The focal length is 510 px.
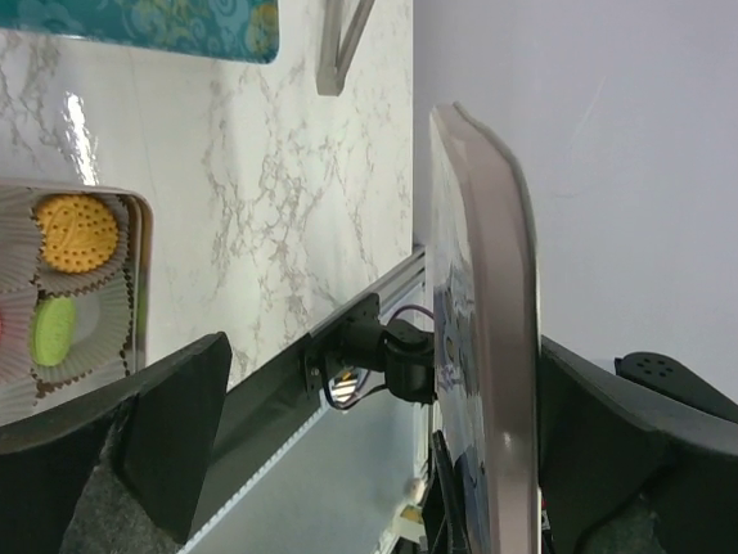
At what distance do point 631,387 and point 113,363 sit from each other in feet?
1.058

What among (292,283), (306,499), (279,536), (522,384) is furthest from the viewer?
(306,499)

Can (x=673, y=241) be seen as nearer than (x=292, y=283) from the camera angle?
No

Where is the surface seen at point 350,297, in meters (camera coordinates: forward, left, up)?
(0.703, 0.026, -0.028)

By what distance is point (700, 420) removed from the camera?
80 millimetres

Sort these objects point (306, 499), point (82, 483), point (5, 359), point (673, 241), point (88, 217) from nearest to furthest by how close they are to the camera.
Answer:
1. point (82, 483)
2. point (5, 359)
3. point (88, 217)
4. point (306, 499)
5. point (673, 241)

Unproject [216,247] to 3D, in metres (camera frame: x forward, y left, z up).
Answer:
(0.454, 0.137, 0.027)

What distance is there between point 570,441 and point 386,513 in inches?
37.14

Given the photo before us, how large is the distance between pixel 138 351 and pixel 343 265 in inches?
14.28

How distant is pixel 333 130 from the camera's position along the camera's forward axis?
0.601 metres

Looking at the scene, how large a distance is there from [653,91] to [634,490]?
0.759 m

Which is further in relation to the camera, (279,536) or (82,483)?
(279,536)

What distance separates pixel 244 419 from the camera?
524mm

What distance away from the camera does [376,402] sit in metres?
0.831

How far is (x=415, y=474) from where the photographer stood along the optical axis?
1.081m

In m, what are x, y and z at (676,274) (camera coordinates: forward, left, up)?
(0.749, -0.465, 0.004)

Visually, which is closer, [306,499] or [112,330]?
[112,330]

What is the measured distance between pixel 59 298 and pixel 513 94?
0.685 metres

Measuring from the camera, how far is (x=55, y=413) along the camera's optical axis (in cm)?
8.7

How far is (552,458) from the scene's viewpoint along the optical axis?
116mm

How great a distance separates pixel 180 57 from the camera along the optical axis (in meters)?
0.389

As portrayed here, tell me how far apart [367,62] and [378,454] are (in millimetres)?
629

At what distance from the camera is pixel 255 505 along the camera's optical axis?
563 mm
